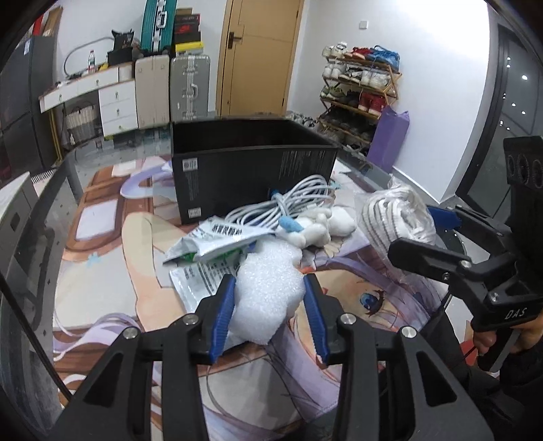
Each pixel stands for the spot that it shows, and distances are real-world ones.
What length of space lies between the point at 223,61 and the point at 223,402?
2.527m

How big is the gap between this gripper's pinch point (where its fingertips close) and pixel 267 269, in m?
0.017

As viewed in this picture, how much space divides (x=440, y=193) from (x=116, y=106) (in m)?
2.651

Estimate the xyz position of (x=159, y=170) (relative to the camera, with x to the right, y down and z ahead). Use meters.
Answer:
(-0.167, -0.083, 0.273)

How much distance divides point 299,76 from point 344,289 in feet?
8.954

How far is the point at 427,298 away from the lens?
16.1 cm

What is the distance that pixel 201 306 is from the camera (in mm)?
87

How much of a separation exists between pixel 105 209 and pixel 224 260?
6.95 inches

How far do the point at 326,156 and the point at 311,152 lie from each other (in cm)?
2.3

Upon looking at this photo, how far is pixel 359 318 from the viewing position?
0.251ft

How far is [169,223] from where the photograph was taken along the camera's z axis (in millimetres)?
195

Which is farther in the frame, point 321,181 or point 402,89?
point 402,89

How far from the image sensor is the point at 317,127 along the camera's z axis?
186.4 centimetres

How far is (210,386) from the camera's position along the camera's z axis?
9.6 centimetres

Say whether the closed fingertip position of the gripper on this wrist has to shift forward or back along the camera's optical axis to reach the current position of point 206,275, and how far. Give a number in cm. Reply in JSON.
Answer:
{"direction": "forward", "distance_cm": 1.9}

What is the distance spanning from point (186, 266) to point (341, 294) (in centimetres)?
13.0

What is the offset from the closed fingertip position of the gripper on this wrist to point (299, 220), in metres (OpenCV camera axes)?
(0.027, -0.040, 0.062)

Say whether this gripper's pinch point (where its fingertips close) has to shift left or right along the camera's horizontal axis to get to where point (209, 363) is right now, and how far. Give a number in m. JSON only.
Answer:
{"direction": "left", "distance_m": 0.023}

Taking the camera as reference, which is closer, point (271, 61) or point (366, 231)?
point (366, 231)

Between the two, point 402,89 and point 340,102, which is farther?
point 340,102

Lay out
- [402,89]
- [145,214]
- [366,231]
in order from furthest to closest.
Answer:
1. [402,89]
2. [145,214]
3. [366,231]

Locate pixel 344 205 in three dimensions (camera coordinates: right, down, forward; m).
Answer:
(0.097, -0.027, 0.263)

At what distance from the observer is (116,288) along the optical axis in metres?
0.131

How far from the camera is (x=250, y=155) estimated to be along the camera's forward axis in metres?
0.180

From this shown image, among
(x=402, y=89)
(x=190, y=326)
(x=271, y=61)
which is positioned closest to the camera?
(x=190, y=326)

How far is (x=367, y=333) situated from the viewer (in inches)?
2.64

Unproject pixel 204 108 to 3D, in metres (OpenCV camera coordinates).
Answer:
(-0.590, -1.045, 1.590)
